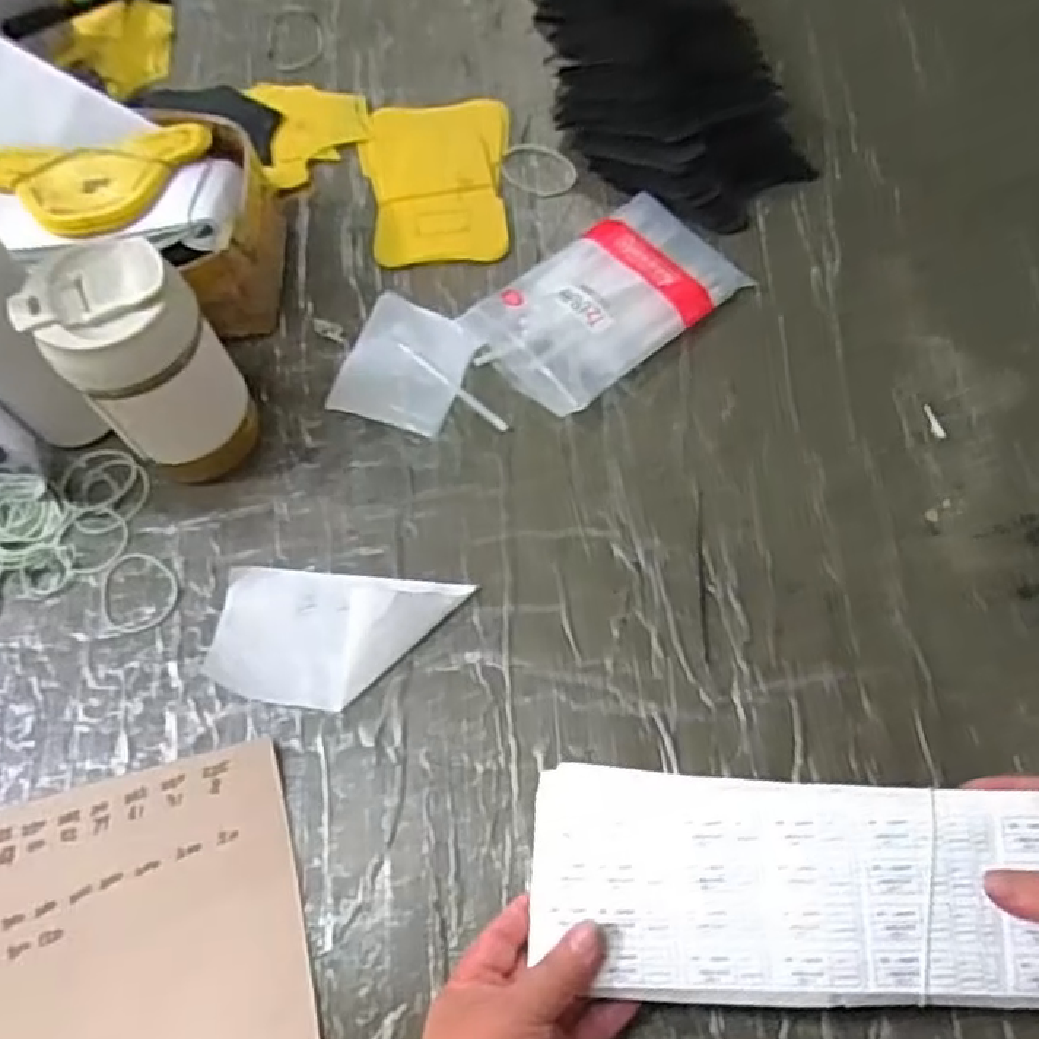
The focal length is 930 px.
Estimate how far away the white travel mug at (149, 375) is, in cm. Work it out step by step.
Edge pixels: (40, 259), (239, 466)
Real span ≈ 17.2 cm
Span in the image = √((239 − 40)² + (466 − 259)²) = 287 px
Depth = focal length × real span / span in the image = 930 × 17.2 / 287 = 55.7 cm
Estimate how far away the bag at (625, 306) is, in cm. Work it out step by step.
Edge pixels: (503, 377), (698, 234)
Real span ≈ 17.0 cm
Span in the image = √((698 − 503)² + (377 − 234)²) = 242 px
Depth = focal length × real span / span in the image = 930 × 17.0 / 242 = 65.3 cm
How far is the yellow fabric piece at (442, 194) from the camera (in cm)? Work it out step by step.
Edge pixels: (432, 106), (432, 264)
Real span ≈ 12.1 cm
Span in the image = 264 − 106 = 158 px
Depth = focal length × real span / span in the image = 930 × 12.1 / 158 = 71.2 cm
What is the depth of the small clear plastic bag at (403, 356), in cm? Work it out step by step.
Edge pixels: (429, 309), (377, 422)
Real span ≈ 8.7 cm
Span in the image = √((429 − 377)² + (422 − 309)²) = 124 px
Depth = focal length × real span / span in the image = 930 × 8.7 / 124 = 65.2 cm
